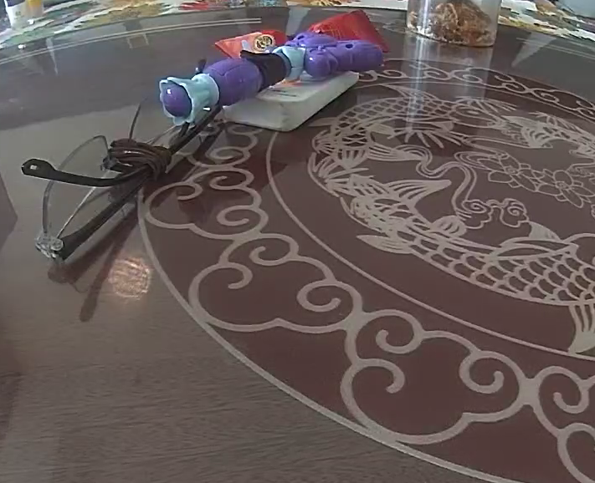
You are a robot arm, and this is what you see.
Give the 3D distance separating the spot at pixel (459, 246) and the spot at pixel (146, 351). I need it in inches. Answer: ~4.6in.
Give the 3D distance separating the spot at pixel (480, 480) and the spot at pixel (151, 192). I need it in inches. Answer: ~6.7in.
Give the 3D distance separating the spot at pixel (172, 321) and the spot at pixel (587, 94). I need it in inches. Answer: ~14.7in.
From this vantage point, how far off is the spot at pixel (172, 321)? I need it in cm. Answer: ~15.7cm.
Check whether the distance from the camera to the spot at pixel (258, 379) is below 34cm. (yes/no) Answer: Yes.
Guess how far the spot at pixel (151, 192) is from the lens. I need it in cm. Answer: ~21.6cm.
